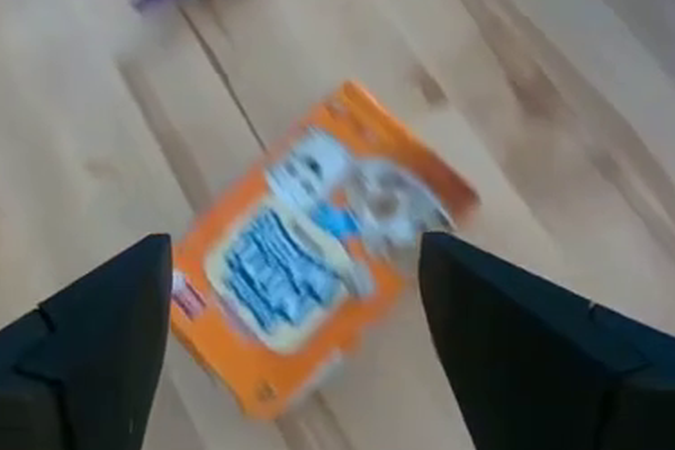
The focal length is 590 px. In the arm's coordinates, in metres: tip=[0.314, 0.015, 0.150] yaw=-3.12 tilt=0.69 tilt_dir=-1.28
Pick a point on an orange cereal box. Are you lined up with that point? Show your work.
Orange cereal box: at (296, 256)
Where the gripper would land, going straight down: (352, 307)
Gap right in the picture ≈ -0.022 m
Gap up in the picture ≈ 0.019 m
Picture right, in the arm's axes = (cos(yaw), sin(yaw)) = (cos(-3.12), sin(-3.12)) = (-1.000, -0.022)
Picture up, in the arm's axes = (-sin(yaw), cos(yaw)) = (0.022, -1.000)
Move = gap right × picture right + gap up × picture up = -0.022 × (-1.000, -0.022) + 0.019 × (0.022, -1.000) = (0.022, -0.019) m
Goal = tip + move = (0.314, 0.015) + (0.022, -0.019) = (0.336, -0.004) m
Length of the move = √(0.022² + (-0.019)²) = 0.029 m
Lined up (within 0.02 m)? 0.029 ≥ 0.02, so no
